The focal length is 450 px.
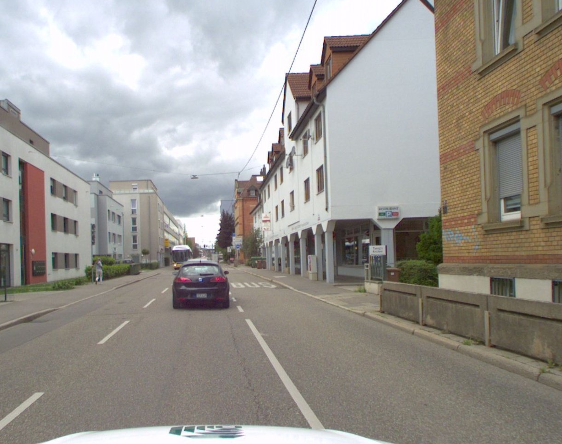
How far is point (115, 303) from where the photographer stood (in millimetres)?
14870

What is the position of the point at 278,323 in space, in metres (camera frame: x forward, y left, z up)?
(9.97, 0.13, -2.27)

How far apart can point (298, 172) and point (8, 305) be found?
20412 mm

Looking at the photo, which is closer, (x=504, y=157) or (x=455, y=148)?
(x=504, y=157)

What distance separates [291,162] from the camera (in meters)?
32.9

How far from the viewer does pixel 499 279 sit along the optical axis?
10.2 metres

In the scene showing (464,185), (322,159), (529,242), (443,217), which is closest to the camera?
(529,242)

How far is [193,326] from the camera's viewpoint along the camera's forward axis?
30.6 feet

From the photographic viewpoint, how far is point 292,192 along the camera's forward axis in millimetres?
32914

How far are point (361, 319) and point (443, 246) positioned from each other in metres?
2.99

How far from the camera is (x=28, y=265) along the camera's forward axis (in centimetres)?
2730

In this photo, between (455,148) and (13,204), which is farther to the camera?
(13,204)

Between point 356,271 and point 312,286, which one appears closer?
point 312,286

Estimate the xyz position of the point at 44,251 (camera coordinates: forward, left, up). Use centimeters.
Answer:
(3021, 1754, -213)

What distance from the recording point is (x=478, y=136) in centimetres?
1083

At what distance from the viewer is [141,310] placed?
12.6 meters

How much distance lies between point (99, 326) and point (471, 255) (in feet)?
28.5

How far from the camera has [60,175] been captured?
114ft

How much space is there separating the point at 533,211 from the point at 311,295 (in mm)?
9267

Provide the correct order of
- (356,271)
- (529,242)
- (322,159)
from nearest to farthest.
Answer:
1. (529,242)
2. (322,159)
3. (356,271)

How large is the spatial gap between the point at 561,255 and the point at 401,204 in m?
14.3

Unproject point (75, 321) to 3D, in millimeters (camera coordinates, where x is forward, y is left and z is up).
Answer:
(10600, 5344, -2520)

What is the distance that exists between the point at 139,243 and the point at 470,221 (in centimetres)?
6191
